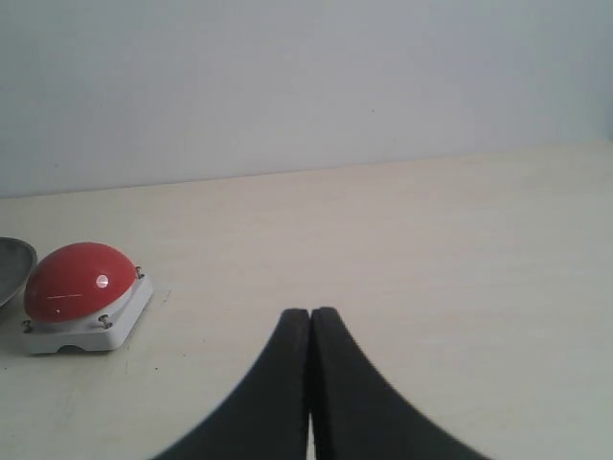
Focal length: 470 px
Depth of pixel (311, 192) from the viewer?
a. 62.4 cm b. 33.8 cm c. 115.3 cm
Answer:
a.
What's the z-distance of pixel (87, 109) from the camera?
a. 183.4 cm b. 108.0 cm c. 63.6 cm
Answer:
c.
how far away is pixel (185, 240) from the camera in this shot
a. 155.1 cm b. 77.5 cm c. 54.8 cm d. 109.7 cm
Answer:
c.
